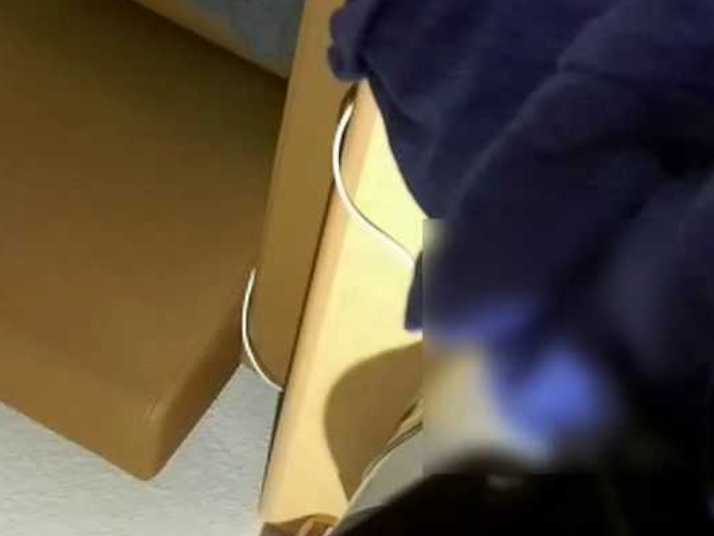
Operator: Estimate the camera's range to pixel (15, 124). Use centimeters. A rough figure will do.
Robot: about 116cm
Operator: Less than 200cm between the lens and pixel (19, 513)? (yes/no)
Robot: yes
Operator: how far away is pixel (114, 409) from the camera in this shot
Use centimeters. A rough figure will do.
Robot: about 104cm
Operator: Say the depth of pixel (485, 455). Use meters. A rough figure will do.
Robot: about 0.12m
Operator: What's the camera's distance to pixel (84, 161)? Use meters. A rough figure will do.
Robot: about 1.15m
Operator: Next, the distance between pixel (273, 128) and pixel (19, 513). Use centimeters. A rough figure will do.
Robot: about 52cm
